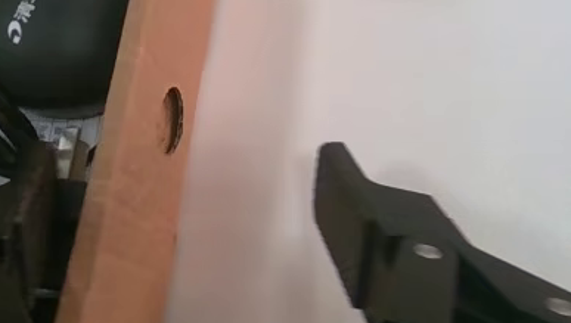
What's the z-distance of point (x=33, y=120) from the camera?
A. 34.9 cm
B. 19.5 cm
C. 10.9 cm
B.

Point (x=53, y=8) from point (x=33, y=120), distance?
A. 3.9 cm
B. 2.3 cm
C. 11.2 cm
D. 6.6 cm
A.

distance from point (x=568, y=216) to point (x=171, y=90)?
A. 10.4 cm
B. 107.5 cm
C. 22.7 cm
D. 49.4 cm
A.

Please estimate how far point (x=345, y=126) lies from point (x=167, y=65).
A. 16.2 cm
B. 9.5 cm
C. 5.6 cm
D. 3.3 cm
C.

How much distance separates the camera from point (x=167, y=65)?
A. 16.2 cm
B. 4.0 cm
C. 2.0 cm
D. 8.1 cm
A.

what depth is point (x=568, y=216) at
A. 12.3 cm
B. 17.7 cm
B.

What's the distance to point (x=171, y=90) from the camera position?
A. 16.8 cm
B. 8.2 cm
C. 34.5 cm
A.

